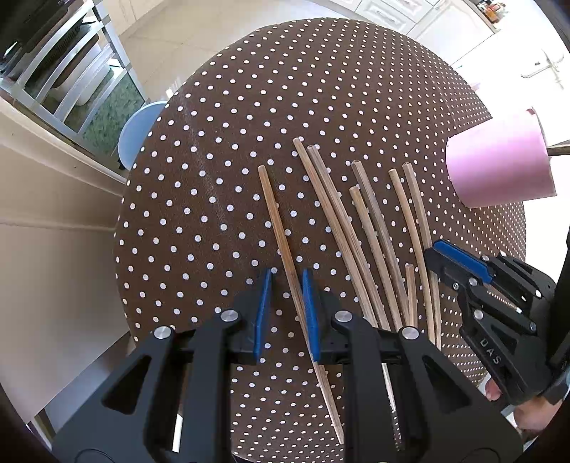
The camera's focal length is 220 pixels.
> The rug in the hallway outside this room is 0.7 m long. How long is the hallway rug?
The hallway rug is 0.7 m long.
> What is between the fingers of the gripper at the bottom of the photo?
A thin brown stick
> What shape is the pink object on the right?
Roughly cylindrical
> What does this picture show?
Black robot grippers with blue tips are over a brown polka-dot tabletop with several thin sticks and a pink container on it.
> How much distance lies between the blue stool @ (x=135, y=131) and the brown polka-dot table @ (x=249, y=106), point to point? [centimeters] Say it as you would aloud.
Sixty-seven centimetres
